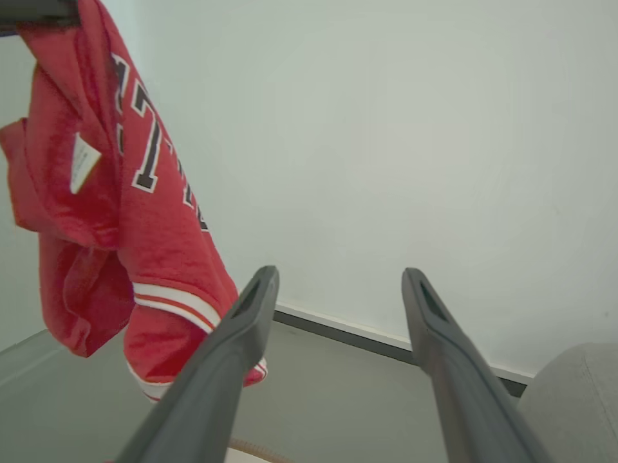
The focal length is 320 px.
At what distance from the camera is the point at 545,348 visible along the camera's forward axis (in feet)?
1.973

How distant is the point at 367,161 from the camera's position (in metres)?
0.686

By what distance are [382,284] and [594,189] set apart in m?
0.458

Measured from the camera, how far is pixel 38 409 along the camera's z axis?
2.272 ft

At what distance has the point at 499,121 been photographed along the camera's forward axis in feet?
1.777

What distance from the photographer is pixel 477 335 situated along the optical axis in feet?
2.188

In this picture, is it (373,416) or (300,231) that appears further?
(300,231)

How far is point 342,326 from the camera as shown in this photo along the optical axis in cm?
83.7

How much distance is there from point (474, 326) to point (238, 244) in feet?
2.186

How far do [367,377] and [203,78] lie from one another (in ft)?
2.755

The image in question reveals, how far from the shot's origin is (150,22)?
85.9cm

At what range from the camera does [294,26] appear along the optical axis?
2.241 ft

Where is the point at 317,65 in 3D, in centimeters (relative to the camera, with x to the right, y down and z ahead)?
(1.9, -34.4, 68.2)

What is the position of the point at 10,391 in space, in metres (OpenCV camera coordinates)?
(-0.663, 0.356, 0.711)

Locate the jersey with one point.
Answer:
(147, 213)

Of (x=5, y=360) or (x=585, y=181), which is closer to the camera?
(x=585, y=181)

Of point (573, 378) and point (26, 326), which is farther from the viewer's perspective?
point (26, 326)

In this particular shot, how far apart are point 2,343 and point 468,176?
102.2 centimetres
